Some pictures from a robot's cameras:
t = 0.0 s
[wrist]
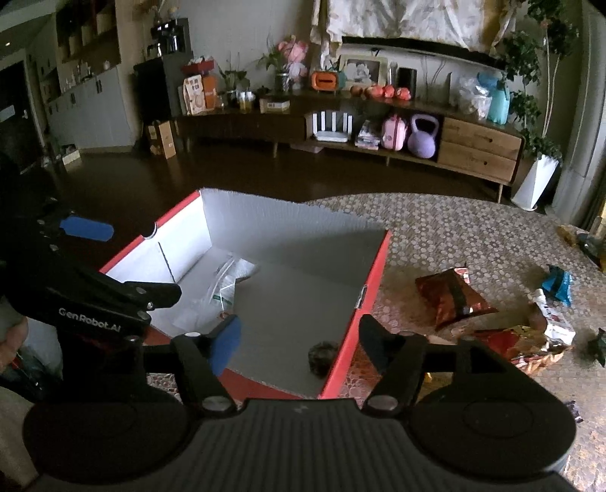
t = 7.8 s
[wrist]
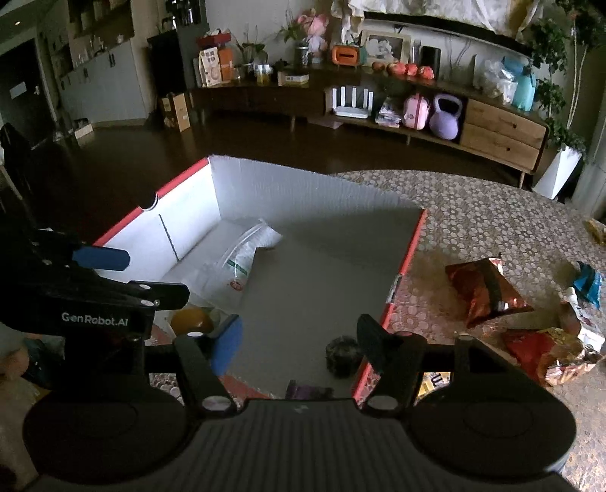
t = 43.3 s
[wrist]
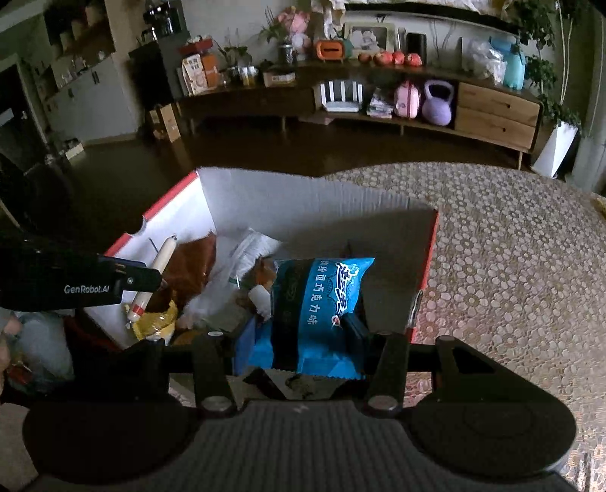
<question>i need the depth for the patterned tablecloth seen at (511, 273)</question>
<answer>28.9 cm</answer>
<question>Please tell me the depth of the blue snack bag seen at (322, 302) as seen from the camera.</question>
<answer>13.2 cm</answer>
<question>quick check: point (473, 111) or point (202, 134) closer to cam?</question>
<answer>Point (473, 111)</answer>
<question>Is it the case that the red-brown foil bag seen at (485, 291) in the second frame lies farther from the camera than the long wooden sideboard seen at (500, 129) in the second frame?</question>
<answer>No</answer>
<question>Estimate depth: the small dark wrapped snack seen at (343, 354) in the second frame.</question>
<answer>23.4 cm</answer>
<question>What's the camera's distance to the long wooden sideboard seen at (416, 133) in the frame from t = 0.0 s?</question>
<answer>147.6 cm</answer>
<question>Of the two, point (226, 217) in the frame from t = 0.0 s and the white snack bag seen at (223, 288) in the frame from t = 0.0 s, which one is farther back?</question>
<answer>Point (226, 217) in the frame from t = 0.0 s</answer>
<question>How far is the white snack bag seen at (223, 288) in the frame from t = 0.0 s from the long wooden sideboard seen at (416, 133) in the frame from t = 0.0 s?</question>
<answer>158.0 cm</answer>
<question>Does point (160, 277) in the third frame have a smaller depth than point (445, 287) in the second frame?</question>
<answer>Yes</answer>
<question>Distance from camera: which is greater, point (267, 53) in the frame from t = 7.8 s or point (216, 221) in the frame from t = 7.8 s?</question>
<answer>Point (267, 53) in the frame from t = 7.8 s</answer>
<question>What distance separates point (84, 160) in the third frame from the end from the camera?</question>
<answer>271.9 cm</answer>
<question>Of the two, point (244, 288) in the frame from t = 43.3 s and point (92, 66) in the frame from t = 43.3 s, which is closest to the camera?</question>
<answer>Point (244, 288) in the frame from t = 43.3 s</answer>
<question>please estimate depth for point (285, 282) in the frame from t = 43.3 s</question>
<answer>14.3 cm</answer>
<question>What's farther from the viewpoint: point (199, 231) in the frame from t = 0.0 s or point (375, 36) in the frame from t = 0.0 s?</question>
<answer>Point (375, 36) in the frame from t = 0.0 s</answer>
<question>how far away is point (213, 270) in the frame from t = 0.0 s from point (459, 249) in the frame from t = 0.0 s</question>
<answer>41.1 cm</answer>
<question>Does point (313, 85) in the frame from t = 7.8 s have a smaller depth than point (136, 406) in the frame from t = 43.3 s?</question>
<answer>No</answer>
